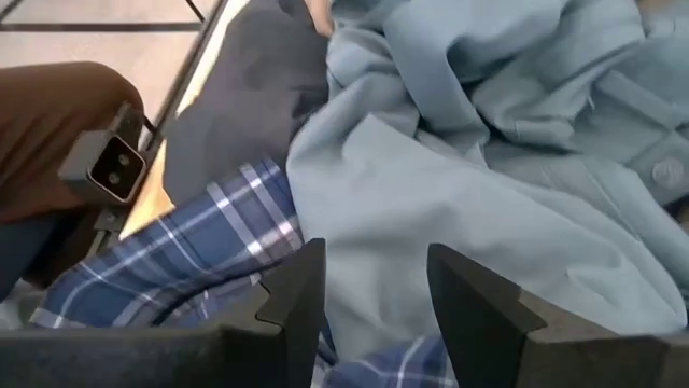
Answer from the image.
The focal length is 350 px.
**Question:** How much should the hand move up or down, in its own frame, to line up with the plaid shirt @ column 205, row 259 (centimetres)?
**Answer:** Down 3.3 centimetres

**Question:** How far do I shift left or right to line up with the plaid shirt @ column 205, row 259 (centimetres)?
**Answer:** Left 7.9 centimetres

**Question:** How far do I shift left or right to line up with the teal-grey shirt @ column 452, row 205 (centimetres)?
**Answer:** Right 3.4 centimetres

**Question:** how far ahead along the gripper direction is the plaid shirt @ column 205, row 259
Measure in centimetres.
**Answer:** 5.2 centimetres

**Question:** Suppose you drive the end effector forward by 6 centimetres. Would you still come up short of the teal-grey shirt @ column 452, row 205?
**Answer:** No

